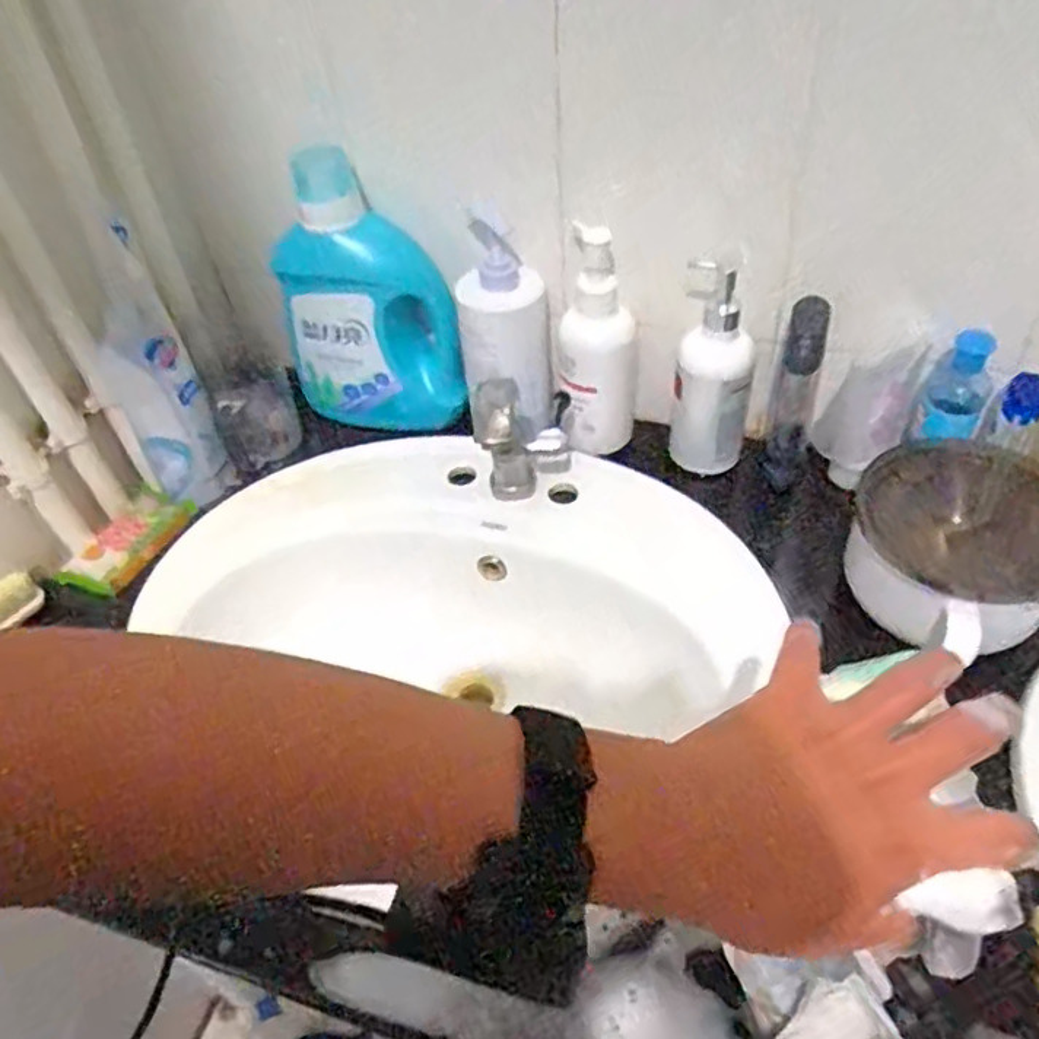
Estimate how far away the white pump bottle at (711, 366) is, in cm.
74.3
